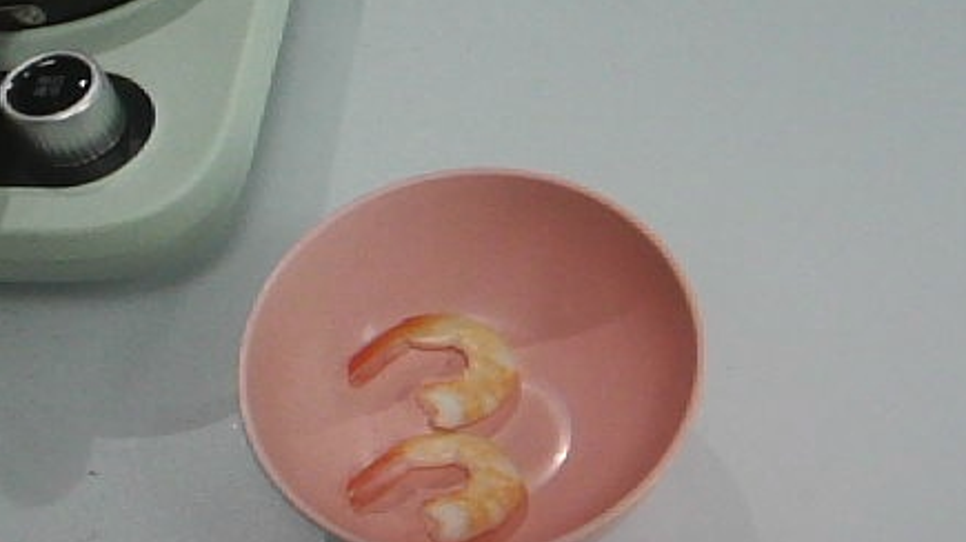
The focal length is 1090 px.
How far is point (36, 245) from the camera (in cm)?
34.9
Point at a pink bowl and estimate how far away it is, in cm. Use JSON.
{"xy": [518, 249], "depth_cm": 36.8}
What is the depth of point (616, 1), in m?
0.480
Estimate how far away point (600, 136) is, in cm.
44.0
